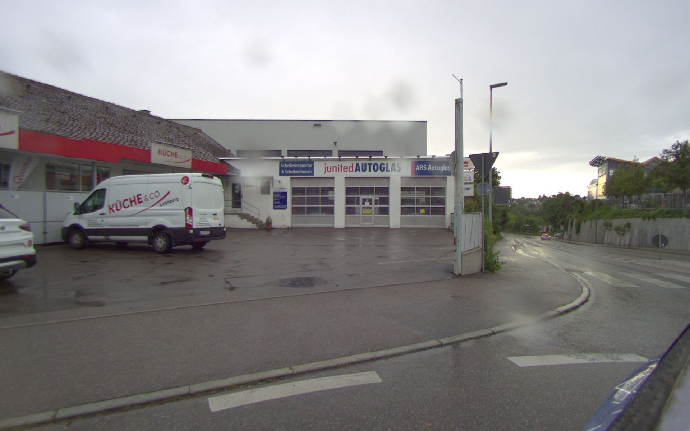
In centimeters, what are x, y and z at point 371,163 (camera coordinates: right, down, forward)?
(218, -321, 2466)

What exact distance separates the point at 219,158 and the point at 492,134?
59.3 feet

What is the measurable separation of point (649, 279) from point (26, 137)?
61.4ft

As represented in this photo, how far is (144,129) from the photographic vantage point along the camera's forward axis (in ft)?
73.2

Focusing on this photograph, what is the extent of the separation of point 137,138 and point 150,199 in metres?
10.9

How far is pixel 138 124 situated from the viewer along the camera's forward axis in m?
22.5

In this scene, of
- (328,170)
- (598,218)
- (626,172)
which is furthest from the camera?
(598,218)

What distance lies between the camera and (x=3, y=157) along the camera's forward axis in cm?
1414

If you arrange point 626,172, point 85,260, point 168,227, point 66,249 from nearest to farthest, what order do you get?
point 85,260, point 168,227, point 66,249, point 626,172

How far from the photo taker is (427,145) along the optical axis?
130 ft

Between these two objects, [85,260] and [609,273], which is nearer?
[85,260]

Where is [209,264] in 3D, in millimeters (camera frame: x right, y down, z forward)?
(-3332, 1292, 9103)

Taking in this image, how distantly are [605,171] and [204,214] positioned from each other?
72.5 meters

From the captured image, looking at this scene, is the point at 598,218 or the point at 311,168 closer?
the point at 311,168

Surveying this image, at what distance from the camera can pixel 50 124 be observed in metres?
15.4

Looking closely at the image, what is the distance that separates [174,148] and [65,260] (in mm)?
11365

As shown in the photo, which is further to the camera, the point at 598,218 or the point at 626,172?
the point at 598,218

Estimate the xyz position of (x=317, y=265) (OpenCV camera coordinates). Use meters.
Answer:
(-0.59, 1.33, 9.13)

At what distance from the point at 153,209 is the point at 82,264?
263 centimetres

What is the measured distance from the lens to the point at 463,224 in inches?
335

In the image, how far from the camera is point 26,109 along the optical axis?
1534 centimetres

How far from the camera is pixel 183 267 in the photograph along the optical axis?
28.4 ft

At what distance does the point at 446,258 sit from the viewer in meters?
10.1
